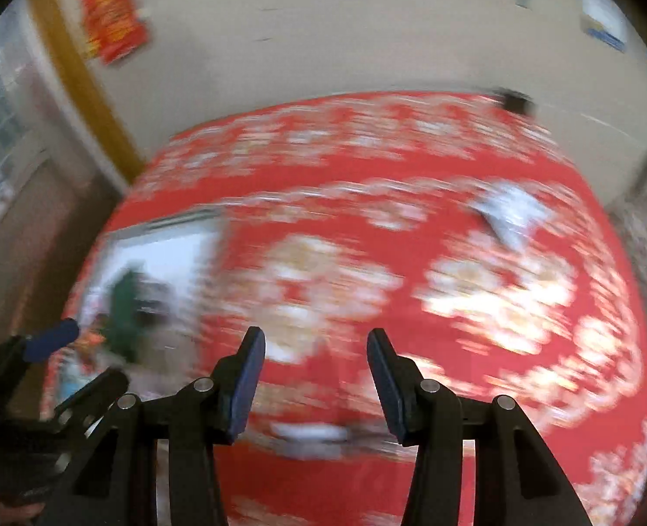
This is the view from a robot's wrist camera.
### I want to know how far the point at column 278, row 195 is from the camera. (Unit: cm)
Approximately 32.0 centimetres

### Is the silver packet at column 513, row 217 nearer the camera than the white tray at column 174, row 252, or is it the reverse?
The silver packet

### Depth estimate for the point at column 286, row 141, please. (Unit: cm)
Approximately 39.7 centimetres

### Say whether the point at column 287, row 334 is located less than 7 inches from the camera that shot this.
Nope

